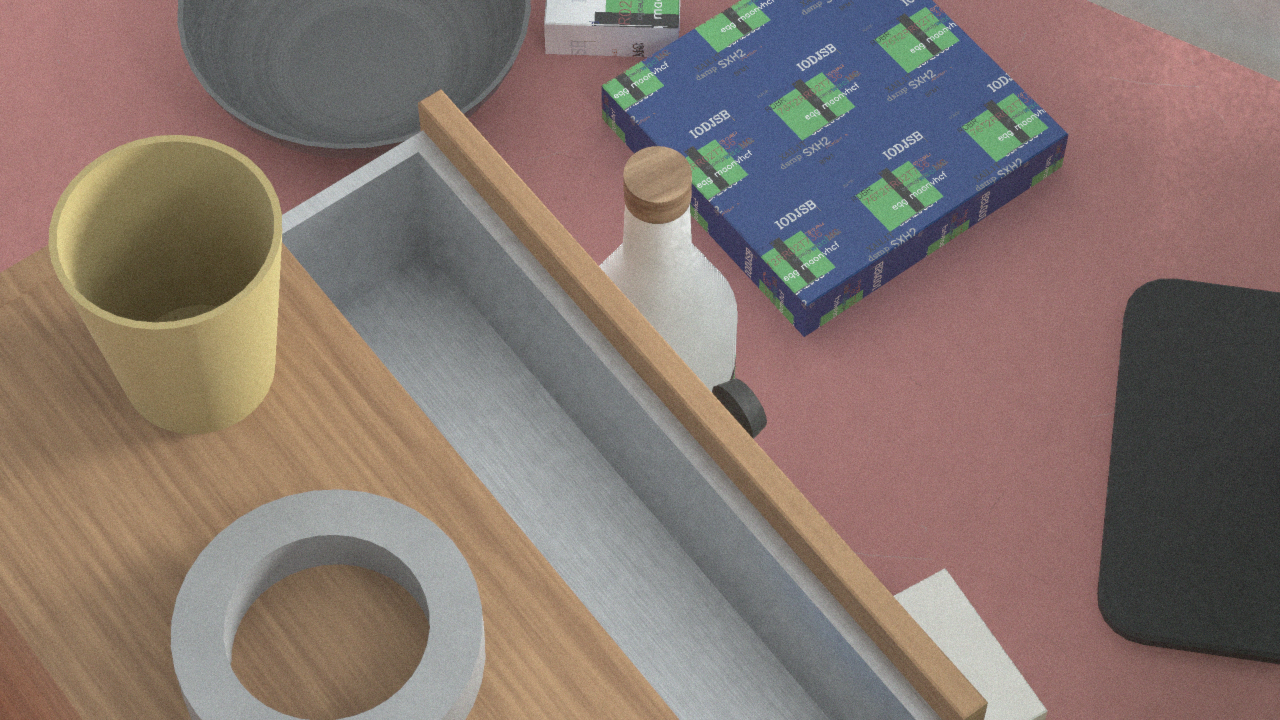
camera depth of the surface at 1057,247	1.69 metres
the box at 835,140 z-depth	1.68 metres
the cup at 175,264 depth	1.21 metres
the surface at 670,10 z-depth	1.73 metres
